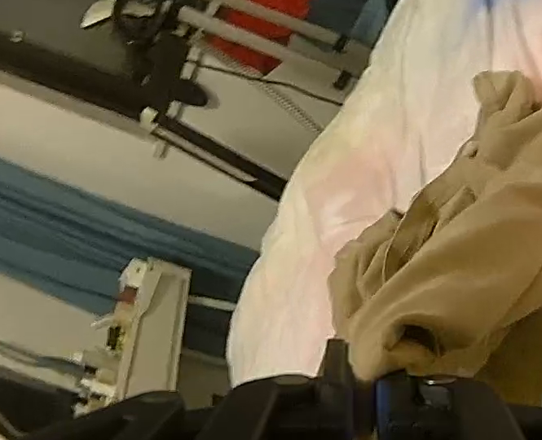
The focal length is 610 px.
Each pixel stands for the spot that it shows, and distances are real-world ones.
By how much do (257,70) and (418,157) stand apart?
0.924 metres

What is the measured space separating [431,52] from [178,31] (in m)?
0.860

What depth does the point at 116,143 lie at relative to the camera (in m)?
2.126

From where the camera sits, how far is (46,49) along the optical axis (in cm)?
207.7

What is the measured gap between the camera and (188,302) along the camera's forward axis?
2.200 m

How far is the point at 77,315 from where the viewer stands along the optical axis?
7.715ft

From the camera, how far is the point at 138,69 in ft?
6.841

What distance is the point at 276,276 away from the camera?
0.855 m

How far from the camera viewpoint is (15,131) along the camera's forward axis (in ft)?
6.914

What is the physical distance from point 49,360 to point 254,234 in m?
0.912

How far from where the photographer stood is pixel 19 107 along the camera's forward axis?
6.752ft

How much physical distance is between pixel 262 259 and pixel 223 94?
1149 mm

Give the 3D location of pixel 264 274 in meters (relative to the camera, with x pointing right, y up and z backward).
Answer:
(-0.010, -0.081, -0.909)

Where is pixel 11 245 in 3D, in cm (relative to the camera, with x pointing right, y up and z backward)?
(-103.0, -10.3, -223.2)

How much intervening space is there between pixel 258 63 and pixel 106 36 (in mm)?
883

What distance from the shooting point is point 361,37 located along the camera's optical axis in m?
1.556

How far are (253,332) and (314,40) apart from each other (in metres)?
0.873

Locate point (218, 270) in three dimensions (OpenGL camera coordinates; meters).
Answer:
(-0.202, -0.188, -2.274)

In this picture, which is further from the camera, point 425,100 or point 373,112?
point 373,112
